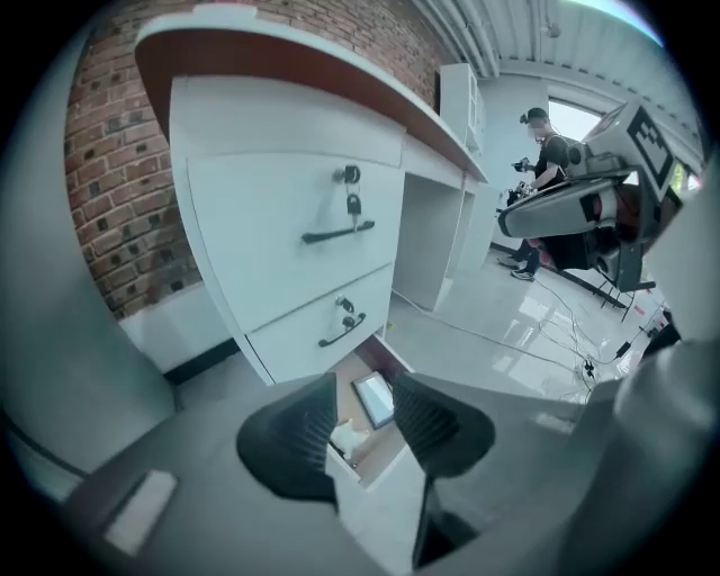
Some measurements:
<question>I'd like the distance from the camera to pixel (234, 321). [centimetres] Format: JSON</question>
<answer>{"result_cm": 14.8}</answer>
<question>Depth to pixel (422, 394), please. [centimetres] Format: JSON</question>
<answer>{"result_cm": 8.0}</answer>
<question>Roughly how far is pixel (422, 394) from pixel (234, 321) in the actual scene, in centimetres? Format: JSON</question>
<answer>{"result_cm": 17.8}</answer>
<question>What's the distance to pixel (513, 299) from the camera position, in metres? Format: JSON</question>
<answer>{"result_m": 1.024}</answer>
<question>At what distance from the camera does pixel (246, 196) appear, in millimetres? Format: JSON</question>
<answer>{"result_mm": 115}</answer>
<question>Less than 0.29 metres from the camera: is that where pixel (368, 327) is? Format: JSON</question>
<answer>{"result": false}</answer>
